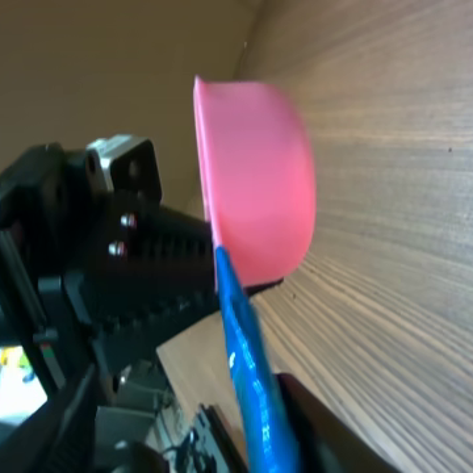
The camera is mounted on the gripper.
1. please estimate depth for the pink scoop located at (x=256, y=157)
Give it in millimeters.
About 122 mm.
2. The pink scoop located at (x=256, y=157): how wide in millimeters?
About 33 mm.
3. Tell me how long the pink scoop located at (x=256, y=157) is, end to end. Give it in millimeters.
About 64 mm.
